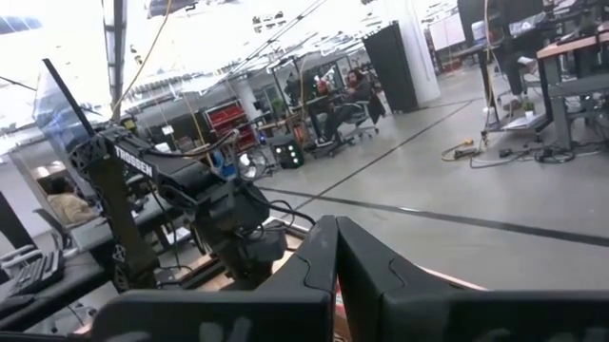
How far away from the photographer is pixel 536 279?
143.8cm

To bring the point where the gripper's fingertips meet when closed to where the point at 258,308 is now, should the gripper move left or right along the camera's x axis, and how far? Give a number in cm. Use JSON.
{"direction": "left", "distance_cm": 1.6}

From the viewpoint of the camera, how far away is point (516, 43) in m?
2.594

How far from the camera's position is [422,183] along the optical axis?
2.875 meters

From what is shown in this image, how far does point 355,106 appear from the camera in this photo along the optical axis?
5.000m

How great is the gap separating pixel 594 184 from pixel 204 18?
5.009 m

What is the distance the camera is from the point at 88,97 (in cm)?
394.6

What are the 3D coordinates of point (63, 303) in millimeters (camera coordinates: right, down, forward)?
(-726, 394, 916)

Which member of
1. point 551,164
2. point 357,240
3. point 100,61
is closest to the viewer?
point 357,240

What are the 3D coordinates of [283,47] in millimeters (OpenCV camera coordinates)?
(-378, -2122, 5209)

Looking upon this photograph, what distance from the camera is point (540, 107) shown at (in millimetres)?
3065

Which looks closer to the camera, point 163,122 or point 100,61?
point 100,61

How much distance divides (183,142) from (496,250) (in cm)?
438.9

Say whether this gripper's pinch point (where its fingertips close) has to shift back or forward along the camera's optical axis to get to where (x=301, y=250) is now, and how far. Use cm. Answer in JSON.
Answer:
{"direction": "back", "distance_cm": 3.1}

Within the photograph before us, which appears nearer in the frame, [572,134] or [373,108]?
[572,134]

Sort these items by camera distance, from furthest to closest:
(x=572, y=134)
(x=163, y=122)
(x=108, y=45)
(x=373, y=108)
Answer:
(x=373, y=108), (x=163, y=122), (x=108, y=45), (x=572, y=134)

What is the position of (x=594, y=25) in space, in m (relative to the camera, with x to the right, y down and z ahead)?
(1.921, -0.981, 2.042)

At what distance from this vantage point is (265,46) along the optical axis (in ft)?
16.889

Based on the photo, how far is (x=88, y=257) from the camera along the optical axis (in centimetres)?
110.8

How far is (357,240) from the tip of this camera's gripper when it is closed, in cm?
2.5

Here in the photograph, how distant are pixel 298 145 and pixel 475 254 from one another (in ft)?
11.802

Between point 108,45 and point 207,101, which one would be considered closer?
point 108,45

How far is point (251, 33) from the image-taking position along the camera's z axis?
5.083 meters

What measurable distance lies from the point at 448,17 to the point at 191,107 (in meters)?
4.539

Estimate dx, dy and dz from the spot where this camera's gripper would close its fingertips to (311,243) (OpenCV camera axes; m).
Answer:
(-0.009, 0.001, -0.027)

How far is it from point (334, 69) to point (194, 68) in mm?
2284

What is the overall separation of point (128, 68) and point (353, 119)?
10.749 feet
